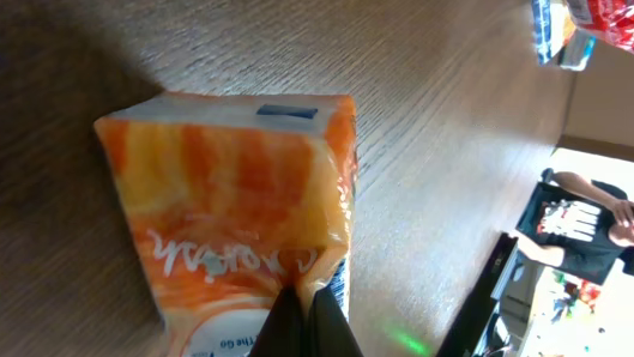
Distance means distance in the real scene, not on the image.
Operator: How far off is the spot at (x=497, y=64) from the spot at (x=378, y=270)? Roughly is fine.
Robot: 0.20 m.
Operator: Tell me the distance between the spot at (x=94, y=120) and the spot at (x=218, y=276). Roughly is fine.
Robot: 0.05 m.
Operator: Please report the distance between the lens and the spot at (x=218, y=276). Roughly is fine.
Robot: 0.09 m.
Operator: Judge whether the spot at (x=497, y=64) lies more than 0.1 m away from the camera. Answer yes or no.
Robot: Yes.
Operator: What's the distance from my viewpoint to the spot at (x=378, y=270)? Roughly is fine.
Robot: 0.24 m.
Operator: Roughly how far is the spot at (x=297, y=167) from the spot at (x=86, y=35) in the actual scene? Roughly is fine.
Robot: 0.05 m.
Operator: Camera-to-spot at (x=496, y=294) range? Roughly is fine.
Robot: 0.49 m.
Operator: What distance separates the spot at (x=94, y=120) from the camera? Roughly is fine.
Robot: 0.09 m.
